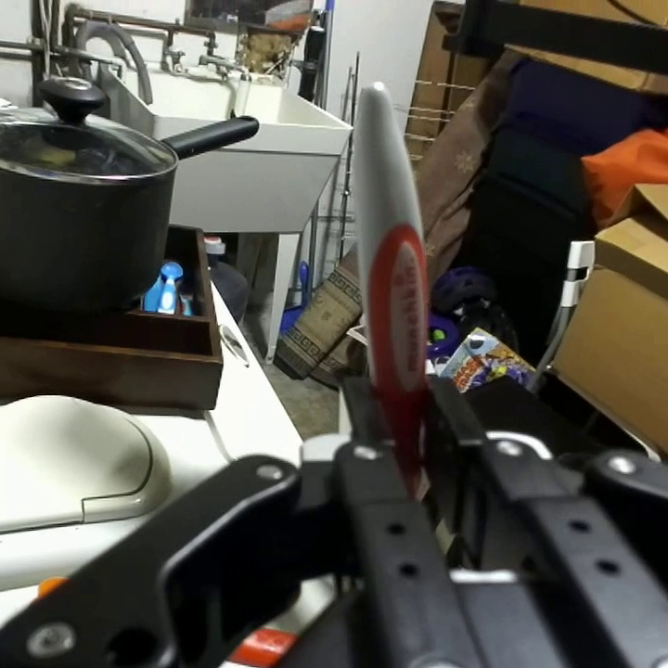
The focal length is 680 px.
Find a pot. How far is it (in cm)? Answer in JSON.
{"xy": [60, 177], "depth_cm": 51.5}
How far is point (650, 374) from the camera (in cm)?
165.4
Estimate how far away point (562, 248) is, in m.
2.076
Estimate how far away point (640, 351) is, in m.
1.667
